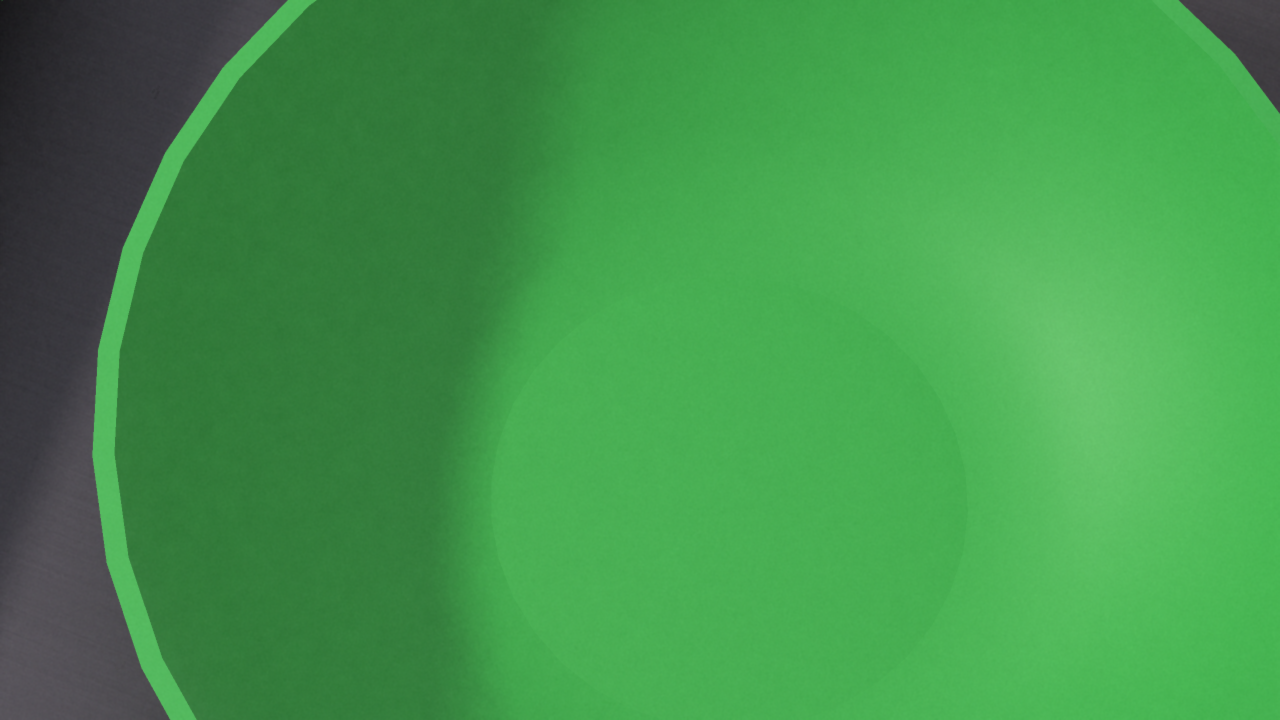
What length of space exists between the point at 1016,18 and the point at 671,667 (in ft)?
0.365

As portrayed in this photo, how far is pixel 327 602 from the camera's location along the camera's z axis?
0.422 m

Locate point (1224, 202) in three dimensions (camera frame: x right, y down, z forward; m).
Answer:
(0.086, -0.023, 0.424)

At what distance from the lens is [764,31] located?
0.449m

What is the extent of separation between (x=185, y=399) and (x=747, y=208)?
9.7 centimetres

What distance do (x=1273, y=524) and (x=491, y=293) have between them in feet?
0.410

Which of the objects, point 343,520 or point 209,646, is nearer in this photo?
point 209,646

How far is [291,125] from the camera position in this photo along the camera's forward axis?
0.427m

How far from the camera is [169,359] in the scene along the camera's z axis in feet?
1.350

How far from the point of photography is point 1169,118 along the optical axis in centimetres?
42.8

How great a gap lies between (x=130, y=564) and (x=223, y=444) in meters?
0.035

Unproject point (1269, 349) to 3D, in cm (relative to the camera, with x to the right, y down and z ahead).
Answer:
(9.2, -0.2, 41.8)

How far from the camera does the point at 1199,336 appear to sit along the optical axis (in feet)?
1.407

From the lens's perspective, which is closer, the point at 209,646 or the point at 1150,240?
the point at 209,646

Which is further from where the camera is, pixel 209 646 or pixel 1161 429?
pixel 1161 429

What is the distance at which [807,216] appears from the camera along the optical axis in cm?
45.6

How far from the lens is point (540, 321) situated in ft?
1.476

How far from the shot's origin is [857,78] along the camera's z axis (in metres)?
0.450

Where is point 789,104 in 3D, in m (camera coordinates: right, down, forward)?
(0.024, -0.040, 0.452)

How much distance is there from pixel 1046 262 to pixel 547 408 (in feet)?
0.264

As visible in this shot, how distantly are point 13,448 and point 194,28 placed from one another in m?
0.077
